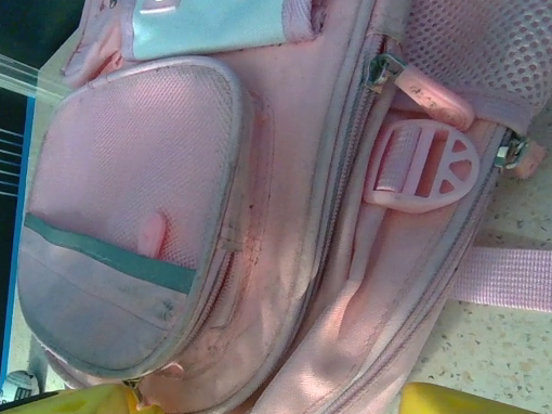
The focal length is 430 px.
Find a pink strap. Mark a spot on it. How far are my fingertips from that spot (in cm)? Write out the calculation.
Where the fingertips would meet: at (263, 405), depth ≈ 9.3 cm
Pink strap: at (526, 282), depth ≈ 17.8 cm
Forward = object depth − fingertip depth = 17.8 − 9.3 = 8.5 cm
Right of the fingertips ≈ 11.3 cm
Down from the fingertips ≈ -2.0 cm
Straight-line distance = √(forward² + right² + down²) = √(8.5² + 11.3² + (-2.0)²) = 14.3 cm
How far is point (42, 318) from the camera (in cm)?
23.1
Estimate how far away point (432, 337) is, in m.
0.20
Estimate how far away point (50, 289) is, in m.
0.23
